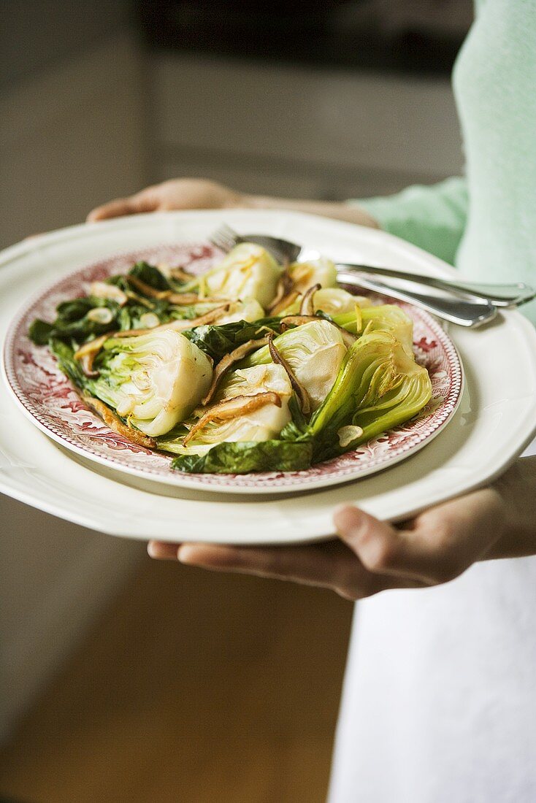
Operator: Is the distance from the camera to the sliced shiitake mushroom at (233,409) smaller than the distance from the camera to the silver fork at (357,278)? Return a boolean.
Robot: True
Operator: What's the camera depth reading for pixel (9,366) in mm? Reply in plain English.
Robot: Maybe 563 mm.
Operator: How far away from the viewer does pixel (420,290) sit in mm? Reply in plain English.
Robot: I'd estimate 637 mm.
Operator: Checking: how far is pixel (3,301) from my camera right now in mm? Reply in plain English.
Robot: I'd say 635 mm.
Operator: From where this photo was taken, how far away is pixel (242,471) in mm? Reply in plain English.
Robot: I'd estimate 491 mm.
